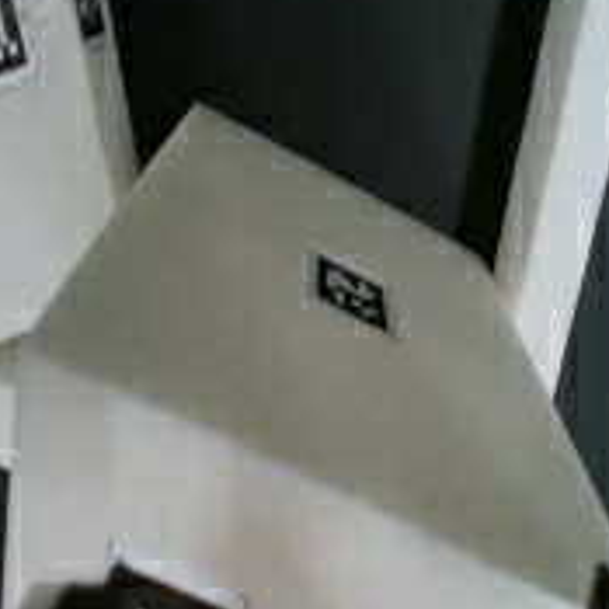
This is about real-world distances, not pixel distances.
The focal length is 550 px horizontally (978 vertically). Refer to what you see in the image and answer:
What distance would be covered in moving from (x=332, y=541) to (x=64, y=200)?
0.138m

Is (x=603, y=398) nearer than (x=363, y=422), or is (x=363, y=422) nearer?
(x=363, y=422)

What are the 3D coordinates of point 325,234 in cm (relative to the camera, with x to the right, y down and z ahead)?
(0.7, -1.3, 17.6)

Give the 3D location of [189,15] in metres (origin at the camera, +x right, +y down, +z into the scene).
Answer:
(-0.043, -0.061, 0.213)

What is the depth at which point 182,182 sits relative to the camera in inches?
6.31

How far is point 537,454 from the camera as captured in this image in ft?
0.446

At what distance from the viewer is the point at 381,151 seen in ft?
0.721

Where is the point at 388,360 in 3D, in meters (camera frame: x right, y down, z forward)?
(0.021, 0.008, 0.138)

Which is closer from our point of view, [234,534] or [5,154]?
[234,534]

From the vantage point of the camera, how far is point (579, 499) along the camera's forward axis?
129 millimetres

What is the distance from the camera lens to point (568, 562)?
11.1cm

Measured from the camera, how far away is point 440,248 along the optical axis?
21.4cm

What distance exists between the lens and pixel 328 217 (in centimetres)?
18.8

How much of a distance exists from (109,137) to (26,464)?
0.114m

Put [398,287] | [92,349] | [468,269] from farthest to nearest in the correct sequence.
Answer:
1. [468,269]
2. [398,287]
3. [92,349]

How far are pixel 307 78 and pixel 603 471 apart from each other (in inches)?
6.53

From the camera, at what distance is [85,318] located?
0.104 metres

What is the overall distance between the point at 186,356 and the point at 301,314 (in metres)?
0.036

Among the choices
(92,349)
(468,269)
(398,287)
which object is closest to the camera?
(92,349)

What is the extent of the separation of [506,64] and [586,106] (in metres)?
0.035

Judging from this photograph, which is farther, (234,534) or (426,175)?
(426,175)

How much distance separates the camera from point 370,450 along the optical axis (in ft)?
0.363
